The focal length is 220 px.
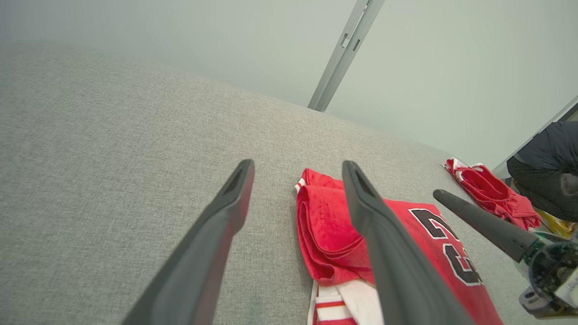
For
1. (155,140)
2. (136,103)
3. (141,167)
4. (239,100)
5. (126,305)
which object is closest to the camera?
(126,305)

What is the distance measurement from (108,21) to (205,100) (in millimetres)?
508

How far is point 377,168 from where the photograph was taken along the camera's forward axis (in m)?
0.366

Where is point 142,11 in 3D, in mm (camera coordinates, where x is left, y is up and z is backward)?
(389, 382, -558)

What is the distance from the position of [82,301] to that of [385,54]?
0.843 meters

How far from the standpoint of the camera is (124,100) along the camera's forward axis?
268 millimetres

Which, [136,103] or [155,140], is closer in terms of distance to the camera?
[155,140]

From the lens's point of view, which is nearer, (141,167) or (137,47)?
(141,167)

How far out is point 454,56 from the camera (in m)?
0.732

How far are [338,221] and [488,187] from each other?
1.373 feet

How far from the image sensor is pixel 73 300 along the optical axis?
12.7cm

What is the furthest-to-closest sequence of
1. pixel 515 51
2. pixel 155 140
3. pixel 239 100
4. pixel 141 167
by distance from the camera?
pixel 515 51
pixel 239 100
pixel 155 140
pixel 141 167

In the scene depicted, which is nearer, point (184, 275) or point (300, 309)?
point (184, 275)

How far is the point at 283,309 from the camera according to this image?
169 millimetres

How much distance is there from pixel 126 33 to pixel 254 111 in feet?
1.723

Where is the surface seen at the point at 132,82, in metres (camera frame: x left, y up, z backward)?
(0.222, 0.103, -0.303)

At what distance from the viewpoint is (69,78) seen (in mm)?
265

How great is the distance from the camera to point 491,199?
0.398 metres

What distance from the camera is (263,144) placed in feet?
0.985

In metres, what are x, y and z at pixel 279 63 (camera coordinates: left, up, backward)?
(0.031, 0.289, -0.686)

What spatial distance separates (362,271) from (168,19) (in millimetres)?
723

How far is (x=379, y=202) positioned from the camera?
8.1cm

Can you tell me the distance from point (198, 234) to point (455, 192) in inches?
19.53
